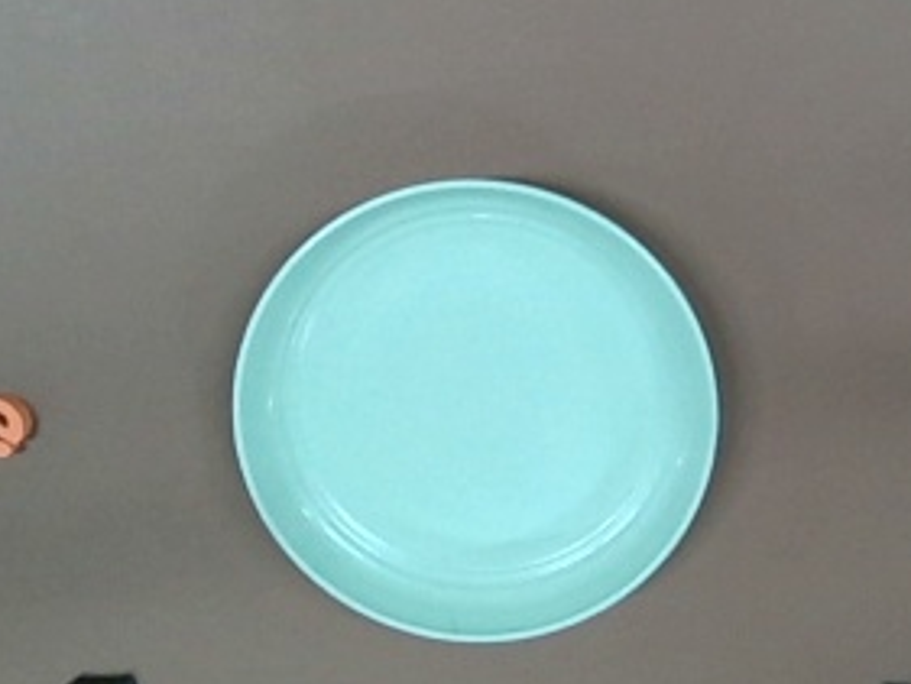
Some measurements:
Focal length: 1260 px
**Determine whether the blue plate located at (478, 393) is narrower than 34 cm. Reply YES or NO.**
YES

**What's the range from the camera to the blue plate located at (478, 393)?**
It's 53.3 cm away.

